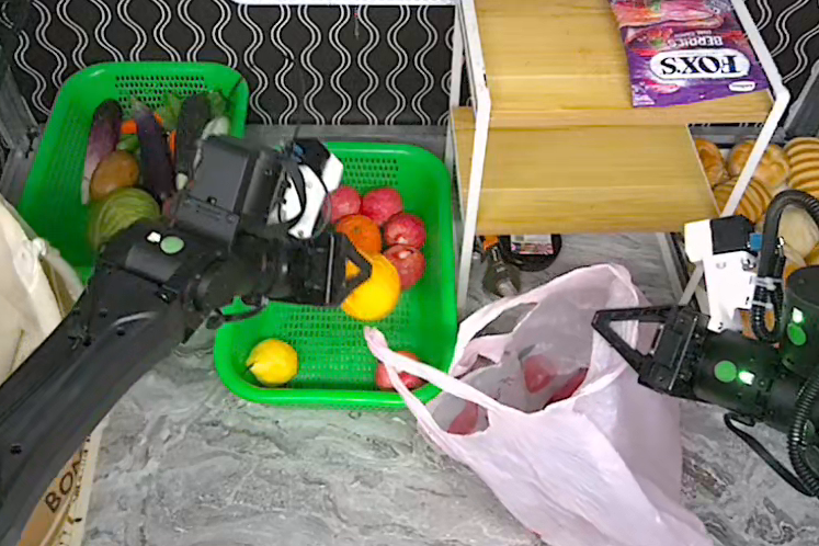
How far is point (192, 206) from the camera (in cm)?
62.1
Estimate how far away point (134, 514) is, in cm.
87.6
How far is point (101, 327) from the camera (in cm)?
51.5
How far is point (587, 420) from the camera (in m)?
0.684
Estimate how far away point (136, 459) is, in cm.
91.4
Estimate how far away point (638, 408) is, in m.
0.794
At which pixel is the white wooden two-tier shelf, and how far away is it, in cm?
(573, 116), 79.0 cm
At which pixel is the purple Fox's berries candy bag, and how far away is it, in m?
(682, 47), 0.798 m
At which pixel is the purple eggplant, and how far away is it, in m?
(105, 133), 1.175 m
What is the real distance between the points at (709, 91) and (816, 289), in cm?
30.8
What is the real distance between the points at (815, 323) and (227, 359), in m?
0.580
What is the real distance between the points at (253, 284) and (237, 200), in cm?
8.5
